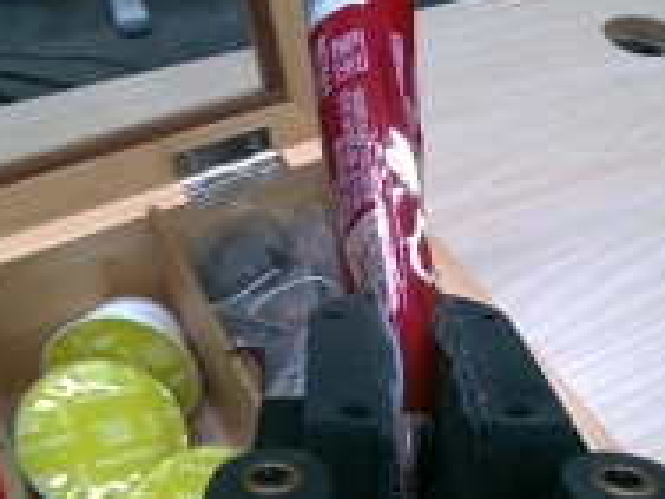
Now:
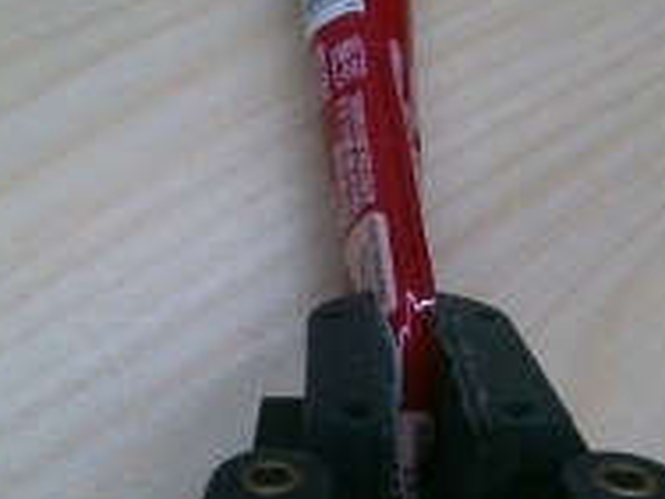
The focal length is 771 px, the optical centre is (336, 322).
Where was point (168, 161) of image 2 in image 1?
out of view
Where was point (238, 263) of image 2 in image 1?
out of view
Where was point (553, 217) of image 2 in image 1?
out of view
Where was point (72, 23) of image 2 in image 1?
out of view
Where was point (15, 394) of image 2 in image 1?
out of view
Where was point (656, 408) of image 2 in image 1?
out of view
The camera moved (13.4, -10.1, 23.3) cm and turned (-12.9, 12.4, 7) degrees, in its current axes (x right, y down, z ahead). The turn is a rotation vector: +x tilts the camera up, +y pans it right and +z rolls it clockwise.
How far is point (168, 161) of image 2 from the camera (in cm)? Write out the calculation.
Same point in image 1: out of view, so can't triangulate
Depth by eye ≈ 14.3 cm
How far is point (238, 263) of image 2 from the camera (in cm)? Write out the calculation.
Same point in image 1: out of view, so can't triangulate
Depth by eye ≈ 13.4 cm
